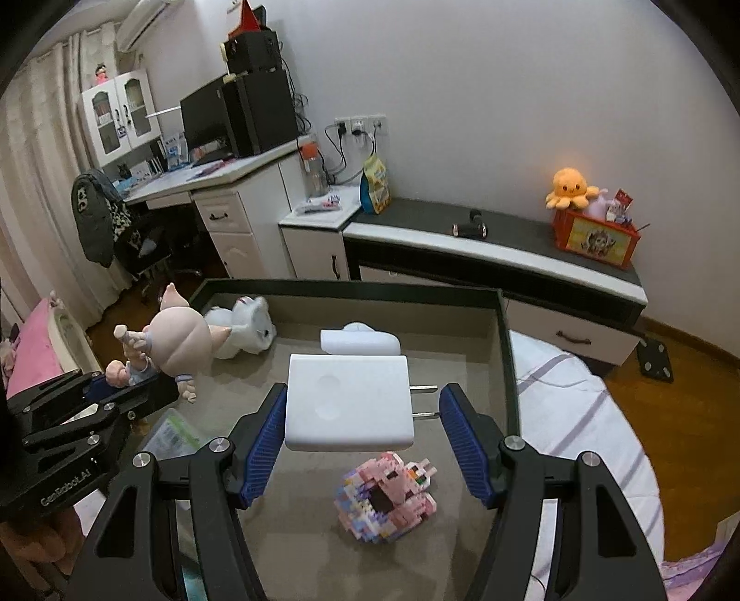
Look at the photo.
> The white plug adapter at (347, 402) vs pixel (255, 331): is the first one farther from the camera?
no
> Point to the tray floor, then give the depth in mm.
(469, 377), 211mm
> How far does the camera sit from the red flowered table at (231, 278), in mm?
I don't see any red flowered table in this image.
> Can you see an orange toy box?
yes
